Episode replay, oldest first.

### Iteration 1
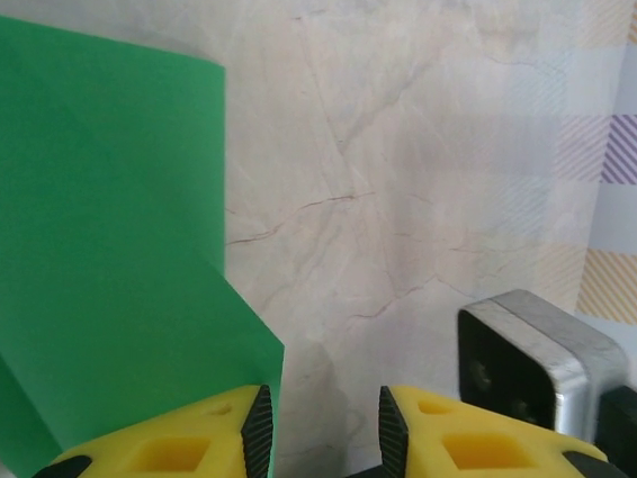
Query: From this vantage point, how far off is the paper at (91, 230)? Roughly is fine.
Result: 7 centimeters
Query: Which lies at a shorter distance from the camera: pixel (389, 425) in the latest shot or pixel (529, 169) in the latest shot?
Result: pixel (389, 425) in the latest shot
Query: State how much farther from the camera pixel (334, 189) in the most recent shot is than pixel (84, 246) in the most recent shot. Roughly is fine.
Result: 7 centimeters

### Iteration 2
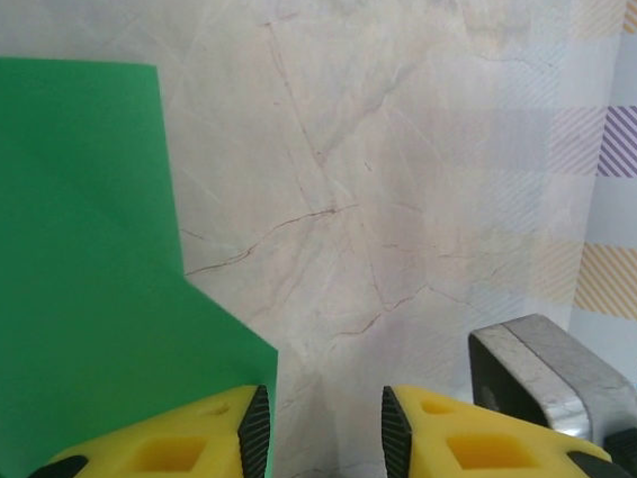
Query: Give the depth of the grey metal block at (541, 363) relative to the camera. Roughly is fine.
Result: 11 centimeters
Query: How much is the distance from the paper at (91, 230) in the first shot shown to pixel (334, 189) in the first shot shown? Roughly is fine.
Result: 9 centimeters

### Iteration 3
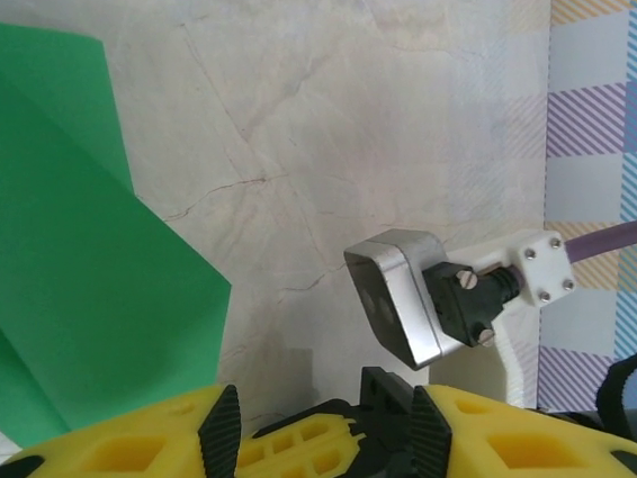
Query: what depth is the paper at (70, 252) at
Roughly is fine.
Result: 11 centimeters
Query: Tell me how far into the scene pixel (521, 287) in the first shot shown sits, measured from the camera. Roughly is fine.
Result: 33 centimeters
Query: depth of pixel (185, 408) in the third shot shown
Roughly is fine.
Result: 8 centimeters
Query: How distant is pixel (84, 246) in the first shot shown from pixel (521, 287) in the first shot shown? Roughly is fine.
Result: 33 centimeters
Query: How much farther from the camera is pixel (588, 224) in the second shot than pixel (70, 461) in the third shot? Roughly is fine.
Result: 51 centimeters
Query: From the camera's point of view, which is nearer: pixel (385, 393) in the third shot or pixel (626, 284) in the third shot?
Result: pixel (385, 393) in the third shot
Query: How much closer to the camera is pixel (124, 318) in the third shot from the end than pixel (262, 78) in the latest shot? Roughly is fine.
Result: 9 centimeters
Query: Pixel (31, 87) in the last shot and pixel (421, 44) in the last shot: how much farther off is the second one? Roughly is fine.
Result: 16 centimeters
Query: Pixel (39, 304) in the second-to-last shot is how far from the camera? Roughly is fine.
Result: 7 centimeters
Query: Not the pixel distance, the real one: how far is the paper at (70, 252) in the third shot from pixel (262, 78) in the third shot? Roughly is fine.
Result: 9 centimeters
